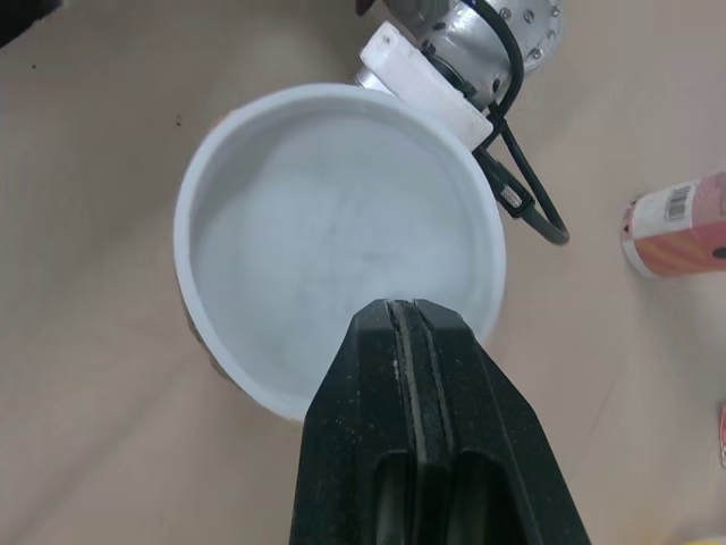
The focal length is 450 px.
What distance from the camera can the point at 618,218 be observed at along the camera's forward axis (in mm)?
292

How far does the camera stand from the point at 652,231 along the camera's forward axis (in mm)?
291

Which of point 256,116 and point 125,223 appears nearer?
point 256,116

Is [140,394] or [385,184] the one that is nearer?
[385,184]

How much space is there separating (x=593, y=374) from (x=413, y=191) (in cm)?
21.9

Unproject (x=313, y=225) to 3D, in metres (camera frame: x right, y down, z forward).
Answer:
(-0.013, -0.012, 0.109)

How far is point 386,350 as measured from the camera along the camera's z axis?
0.069 metres

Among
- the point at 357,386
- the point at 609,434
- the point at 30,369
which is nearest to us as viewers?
the point at 357,386

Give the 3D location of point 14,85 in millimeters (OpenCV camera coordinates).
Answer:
(-142, -76, 176)

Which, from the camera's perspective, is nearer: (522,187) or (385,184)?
(385,184)

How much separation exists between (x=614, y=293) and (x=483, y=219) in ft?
0.736

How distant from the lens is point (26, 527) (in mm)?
160

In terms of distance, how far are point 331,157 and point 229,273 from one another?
36mm

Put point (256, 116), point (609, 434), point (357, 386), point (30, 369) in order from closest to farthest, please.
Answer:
point (357, 386), point (256, 116), point (30, 369), point (609, 434)

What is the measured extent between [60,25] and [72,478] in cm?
18.5

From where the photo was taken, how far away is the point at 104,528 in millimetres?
168

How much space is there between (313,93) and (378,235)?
0.036m

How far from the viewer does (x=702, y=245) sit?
10.79 inches

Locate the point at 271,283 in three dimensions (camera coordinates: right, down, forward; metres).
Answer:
(-0.022, 0.002, 0.105)

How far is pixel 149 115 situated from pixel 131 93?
0.012 metres

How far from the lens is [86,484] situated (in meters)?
0.168

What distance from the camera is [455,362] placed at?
67 millimetres

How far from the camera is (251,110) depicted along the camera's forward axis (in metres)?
0.089
